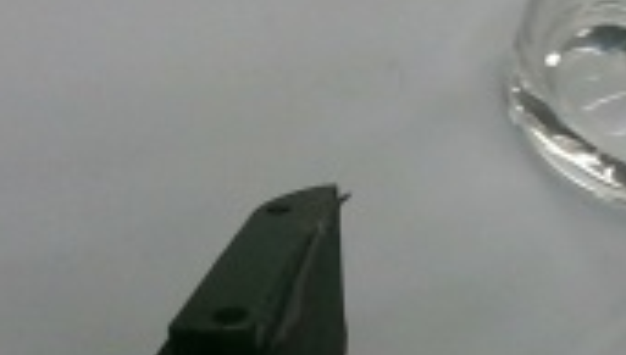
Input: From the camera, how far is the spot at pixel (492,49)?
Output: It's 21.0 centimetres away.
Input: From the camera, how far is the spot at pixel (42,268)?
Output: It's 16.5 centimetres away.
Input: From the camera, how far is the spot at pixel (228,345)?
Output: It's 7.2 centimetres away.
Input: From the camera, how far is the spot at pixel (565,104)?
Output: It's 17.9 centimetres away.
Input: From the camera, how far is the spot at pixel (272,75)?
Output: It's 19.7 centimetres away.
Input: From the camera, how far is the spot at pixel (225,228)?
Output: It's 17.3 centimetres away.
